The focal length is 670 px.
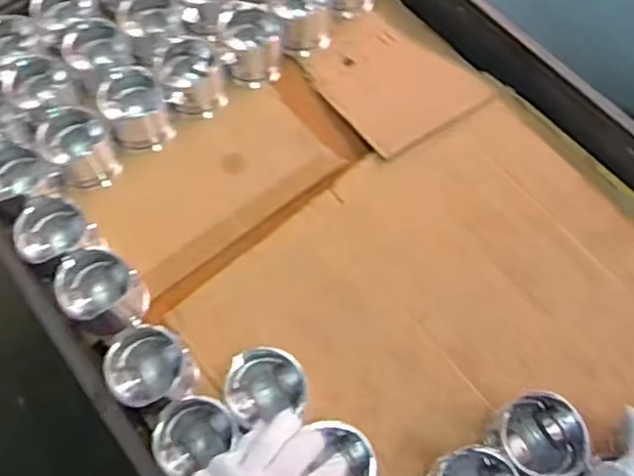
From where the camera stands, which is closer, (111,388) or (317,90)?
(111,388)

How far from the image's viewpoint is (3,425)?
1369 millimetres

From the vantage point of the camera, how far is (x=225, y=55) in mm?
942

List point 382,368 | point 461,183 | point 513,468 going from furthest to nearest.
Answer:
point 461,183 → point 382,368 → point 513,468

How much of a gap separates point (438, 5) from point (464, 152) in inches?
10.08

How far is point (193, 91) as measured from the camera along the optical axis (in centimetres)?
93.2

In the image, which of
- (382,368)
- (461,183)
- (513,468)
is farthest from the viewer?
(461,183)

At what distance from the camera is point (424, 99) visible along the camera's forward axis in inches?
37.57

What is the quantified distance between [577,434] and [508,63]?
524 millimetres

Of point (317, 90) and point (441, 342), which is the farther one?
point (317, 90)

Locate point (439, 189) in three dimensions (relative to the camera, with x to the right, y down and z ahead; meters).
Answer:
(0.162, -0.064, 0.892)

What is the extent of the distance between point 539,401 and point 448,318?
0.494 feet

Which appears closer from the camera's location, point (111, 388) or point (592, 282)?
point (111, 388)

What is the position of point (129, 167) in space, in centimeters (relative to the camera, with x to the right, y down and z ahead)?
(-27.4, -10.3, 96.2)

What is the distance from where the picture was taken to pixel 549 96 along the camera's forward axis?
948 mm

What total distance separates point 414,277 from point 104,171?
450 millimetres

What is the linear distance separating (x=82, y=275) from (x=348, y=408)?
365mm

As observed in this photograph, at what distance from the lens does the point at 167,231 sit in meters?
0.883

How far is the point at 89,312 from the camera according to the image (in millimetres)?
776

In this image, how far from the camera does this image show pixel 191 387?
31.50 inches

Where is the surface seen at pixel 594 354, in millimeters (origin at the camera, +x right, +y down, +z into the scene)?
(335, 141, 825)

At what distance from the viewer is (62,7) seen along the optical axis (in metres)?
0.967

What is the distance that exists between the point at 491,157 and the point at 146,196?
47.6cm
